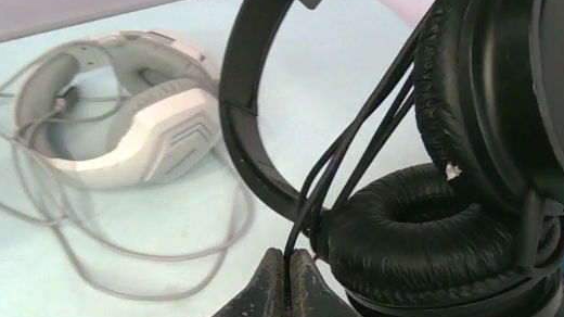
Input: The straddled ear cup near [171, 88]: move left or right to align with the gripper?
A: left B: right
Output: B
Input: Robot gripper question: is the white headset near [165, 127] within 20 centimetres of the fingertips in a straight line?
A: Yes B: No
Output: B
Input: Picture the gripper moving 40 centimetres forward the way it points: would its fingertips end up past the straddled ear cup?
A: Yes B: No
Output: A
